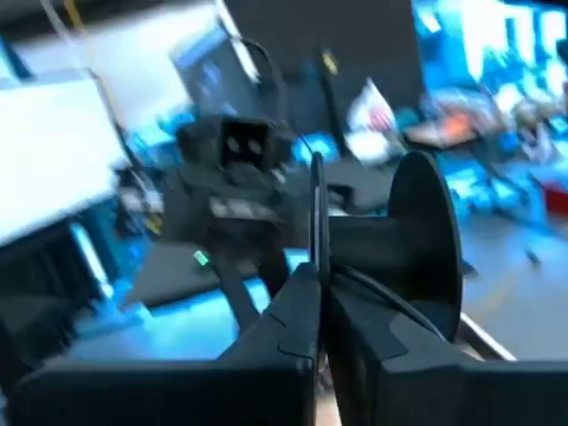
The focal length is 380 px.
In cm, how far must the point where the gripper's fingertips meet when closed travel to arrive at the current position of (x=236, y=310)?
53.1

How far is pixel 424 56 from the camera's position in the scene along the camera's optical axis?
3.423 metres

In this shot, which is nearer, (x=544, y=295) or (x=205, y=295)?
(x=205, y=295)

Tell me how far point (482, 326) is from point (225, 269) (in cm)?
169.1

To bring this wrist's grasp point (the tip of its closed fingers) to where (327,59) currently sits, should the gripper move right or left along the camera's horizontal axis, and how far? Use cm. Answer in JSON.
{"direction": "right", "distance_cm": 13.5}

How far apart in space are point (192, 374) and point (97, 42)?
11.506 feet

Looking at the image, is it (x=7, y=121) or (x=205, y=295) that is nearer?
(x=205, y=295)

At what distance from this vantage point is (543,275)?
6.812 ft

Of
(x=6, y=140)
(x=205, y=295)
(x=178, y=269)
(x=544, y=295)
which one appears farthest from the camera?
(x=6, y=140)

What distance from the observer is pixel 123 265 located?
10.405 ft

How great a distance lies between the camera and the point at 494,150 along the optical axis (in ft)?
9.790

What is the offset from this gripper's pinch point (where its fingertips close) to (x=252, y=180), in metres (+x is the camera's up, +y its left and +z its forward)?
(0.043, 0.034, 0.175)

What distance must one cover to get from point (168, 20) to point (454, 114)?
2.250 m

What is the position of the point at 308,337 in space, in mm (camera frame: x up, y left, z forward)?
(-21, -4, 64)

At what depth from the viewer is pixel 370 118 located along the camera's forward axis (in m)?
3.031

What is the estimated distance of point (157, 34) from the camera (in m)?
2.999

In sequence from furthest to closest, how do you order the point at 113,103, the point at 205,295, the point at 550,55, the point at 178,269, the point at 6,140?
1. the point at 550,55
2. the point at 113,103
3. the point at 6,140
4. the point at 178,269
5. the point at 205,295

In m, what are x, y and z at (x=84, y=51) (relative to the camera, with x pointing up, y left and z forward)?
(1.252, 1.546, 2.942)

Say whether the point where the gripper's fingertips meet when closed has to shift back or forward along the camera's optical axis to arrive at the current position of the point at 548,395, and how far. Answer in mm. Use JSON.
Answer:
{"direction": "back", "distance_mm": 74}

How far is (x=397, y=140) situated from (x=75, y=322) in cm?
274.1

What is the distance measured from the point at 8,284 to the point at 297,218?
272.0 cm

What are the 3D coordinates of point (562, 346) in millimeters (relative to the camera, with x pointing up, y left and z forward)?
(-568, -1189, 1611)

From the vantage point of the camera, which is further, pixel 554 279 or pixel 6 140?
pixel 6 140

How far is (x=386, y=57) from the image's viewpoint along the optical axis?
3280 millimetres

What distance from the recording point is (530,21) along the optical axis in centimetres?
346.6

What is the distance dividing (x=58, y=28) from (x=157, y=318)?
230.2cm

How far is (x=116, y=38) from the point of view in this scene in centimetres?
295.5
